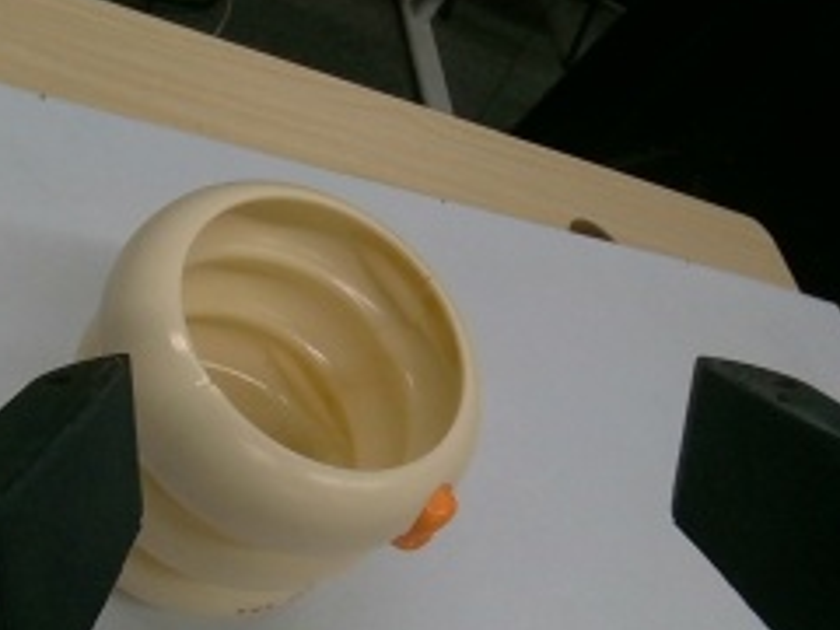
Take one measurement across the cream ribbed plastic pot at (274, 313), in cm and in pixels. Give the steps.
Actual size ≈ 10.5 cm
Edge pixels: (248, 182), (315, 583)
Size in pixels = √((315 - 248)² + (583 - 182)²) = 407 px
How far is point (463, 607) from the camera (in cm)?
29.0
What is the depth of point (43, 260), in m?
0.271
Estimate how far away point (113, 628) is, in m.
0.226
